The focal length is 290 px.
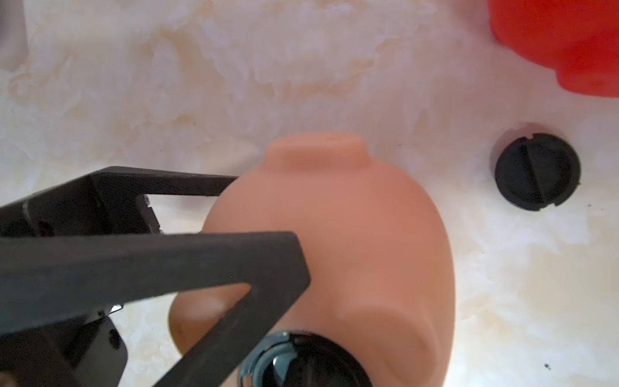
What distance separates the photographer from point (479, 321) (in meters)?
0.16

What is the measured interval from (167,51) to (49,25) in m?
0.12

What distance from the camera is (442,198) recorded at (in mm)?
165

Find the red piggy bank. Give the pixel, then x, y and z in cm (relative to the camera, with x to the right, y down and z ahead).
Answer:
[602,24], at (8.8, -4.7, 9.1)

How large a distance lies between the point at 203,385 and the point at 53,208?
89 millimetres

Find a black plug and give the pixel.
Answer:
(538, 172)

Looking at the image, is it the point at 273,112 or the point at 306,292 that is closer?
the point at 306,292

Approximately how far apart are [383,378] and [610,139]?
15.8 cm

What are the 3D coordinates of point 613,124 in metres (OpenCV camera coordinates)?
(0.147, -0.030, 0.145)

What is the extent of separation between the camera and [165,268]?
6.4 centimetres

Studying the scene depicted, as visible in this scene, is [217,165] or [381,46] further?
[217,165]

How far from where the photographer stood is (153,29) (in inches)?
8.63

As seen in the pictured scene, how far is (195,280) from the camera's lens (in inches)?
2.67

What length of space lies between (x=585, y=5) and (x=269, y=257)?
115mm

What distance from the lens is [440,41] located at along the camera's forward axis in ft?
0.55

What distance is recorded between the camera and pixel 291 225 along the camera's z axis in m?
0.09

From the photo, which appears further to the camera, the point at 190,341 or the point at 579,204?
the point at 579,204

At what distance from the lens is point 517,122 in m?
0.16

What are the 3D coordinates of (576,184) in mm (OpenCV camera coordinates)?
(129, -3, 144)
